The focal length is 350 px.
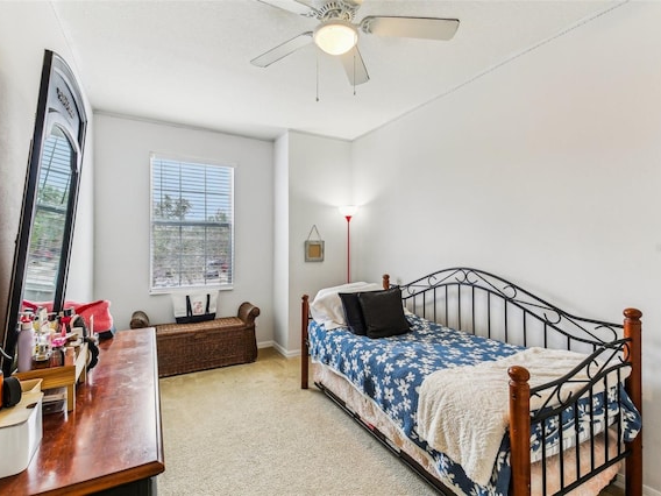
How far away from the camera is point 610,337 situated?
6.81ft

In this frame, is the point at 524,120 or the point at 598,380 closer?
the point at 598,380

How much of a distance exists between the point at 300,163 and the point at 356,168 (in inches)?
28.1

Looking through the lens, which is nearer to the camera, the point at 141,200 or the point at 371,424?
the point at 371,424

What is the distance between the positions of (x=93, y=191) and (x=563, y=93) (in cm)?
408

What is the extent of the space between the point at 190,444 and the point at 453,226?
2605mm

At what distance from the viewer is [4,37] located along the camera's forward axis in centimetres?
135

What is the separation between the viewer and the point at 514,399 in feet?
4.33

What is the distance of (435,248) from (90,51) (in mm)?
3078

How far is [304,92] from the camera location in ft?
10.1

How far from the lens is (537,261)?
7.99 feet

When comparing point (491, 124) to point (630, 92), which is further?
point (491, 124)

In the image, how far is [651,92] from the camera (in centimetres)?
190

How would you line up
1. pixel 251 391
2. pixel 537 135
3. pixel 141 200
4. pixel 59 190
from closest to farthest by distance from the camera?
1. pixel 59 190
2. pixel 537 135
3. pixel 251 391
4. pixel 141 200

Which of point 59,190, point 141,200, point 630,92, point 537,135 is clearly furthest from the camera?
point 141,200

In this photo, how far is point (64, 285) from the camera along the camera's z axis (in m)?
1.70

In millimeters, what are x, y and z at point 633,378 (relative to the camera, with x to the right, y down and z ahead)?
(1516, 655, 1795)

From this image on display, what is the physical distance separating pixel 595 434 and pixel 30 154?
2.57m

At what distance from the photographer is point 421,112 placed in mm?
3377

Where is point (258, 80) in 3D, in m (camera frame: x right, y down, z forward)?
(-0.58, -1.35, 2.85)

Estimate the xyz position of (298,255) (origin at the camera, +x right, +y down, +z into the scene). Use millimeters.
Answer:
(-376, 89, 4123)

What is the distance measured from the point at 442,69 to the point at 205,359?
3447mm

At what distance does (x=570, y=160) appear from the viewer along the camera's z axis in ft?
7.37
